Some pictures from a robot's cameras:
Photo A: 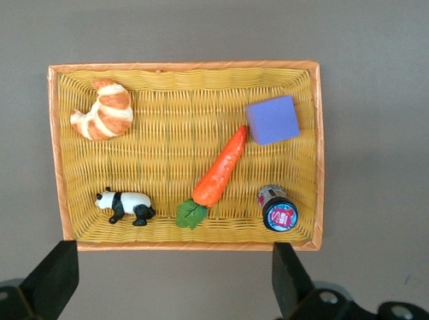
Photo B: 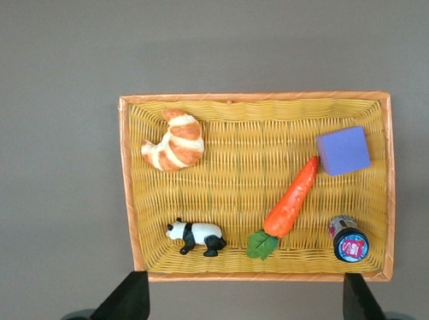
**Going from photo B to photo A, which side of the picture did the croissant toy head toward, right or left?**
Left.

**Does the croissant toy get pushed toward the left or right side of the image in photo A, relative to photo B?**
Left.

